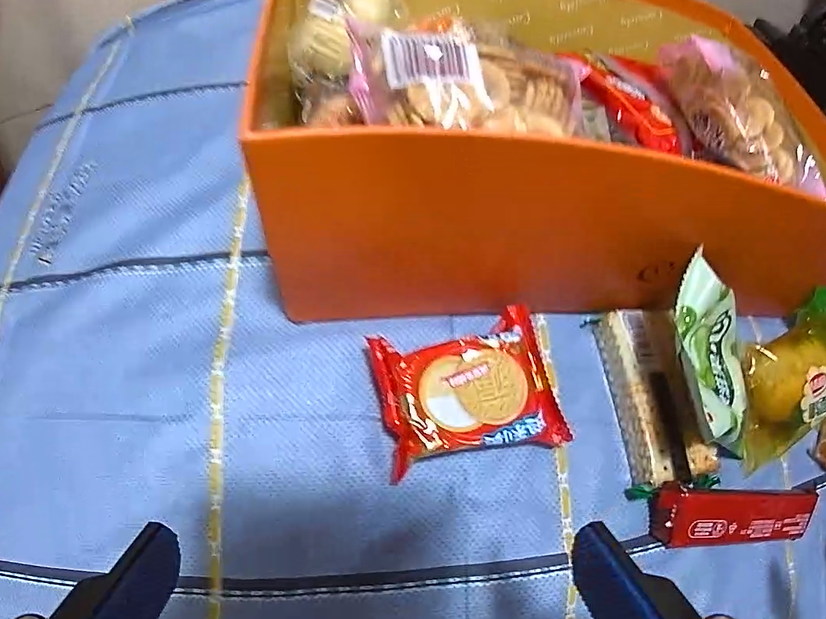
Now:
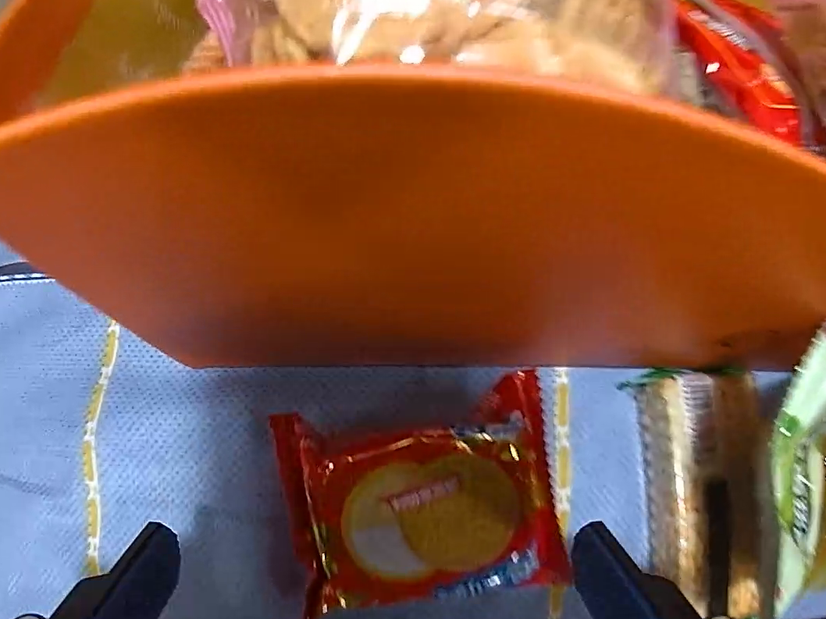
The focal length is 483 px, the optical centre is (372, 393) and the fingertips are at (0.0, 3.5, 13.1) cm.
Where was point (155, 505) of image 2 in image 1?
[271, 418]
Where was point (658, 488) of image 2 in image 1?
[617, 385]
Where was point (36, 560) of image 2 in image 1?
[157, 474]
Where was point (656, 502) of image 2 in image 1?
[618, 394]
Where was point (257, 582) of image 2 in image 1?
[353, 461]
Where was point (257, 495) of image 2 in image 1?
[350, 399]
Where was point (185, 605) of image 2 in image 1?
[297, 487]
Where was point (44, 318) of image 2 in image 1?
[161, 298]
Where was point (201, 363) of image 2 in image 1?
[307, 315]
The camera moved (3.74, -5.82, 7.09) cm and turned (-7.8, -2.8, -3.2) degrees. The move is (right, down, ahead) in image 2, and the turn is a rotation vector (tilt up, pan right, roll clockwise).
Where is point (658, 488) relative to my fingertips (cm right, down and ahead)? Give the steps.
In image 1: (617, 385)
Lens distortion: too large to triangulate
Depth: about 13.7 cm
Right of the camera: about 9.5 cm
Down from the camera: about 3.1 cm
Offset = (right, down, depth) - fingertips = (9.5, 3.1, 13.7) - (0.0, 3.5, 13.1) = (9.5, -0.4, 0.6) cm
If I closed now, would that point be between the fingertips? no
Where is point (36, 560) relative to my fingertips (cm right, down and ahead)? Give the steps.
In image 1: (157, 474)
Lens distortion: too large to triangulate
Depth: about 14.2 cm
Right of the camera: about -12.7 cm
Down from the camera: about 6.3 cm
Offset = (right, down, depth) - fingertips = (-12.7, 6.3, 14.2) - (0.0, 3.5, 13.1) = (-12.7, 2.8, 1.1) cm
If I closed now, would that point be between the fingertips? no
